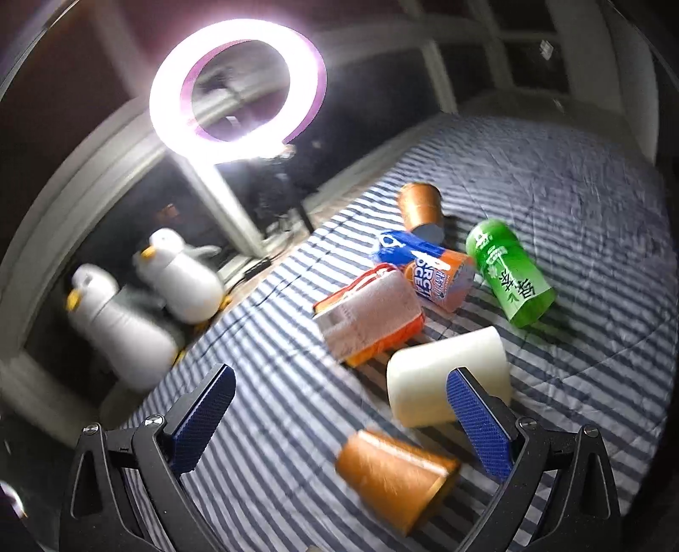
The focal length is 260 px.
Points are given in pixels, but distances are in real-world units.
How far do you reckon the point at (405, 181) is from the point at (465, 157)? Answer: Roughly 15.6 cm
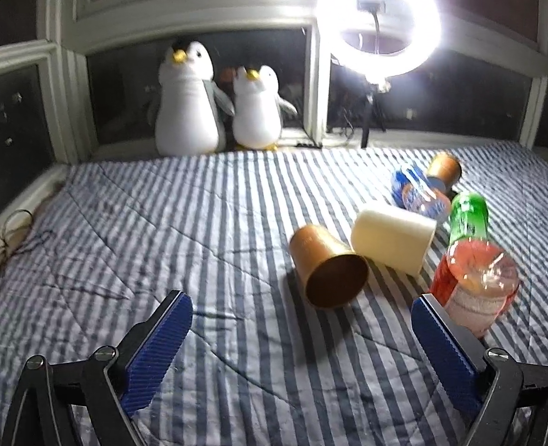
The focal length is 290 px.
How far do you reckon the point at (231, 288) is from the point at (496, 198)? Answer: Roughly 55.7 cm
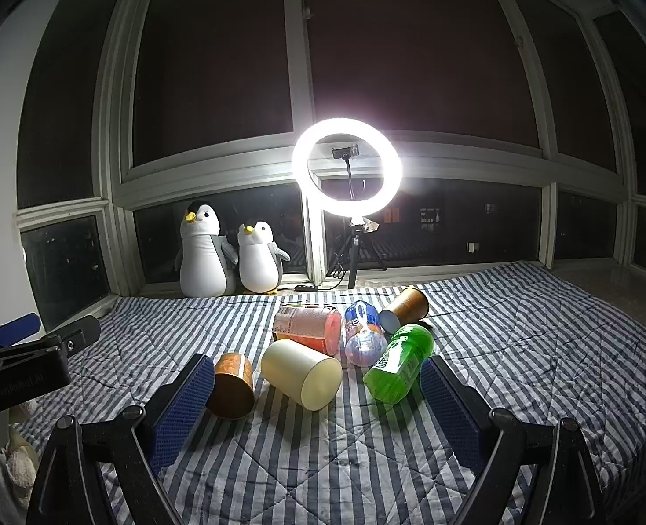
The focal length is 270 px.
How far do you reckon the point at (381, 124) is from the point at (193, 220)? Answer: Roughly 62.1 cm
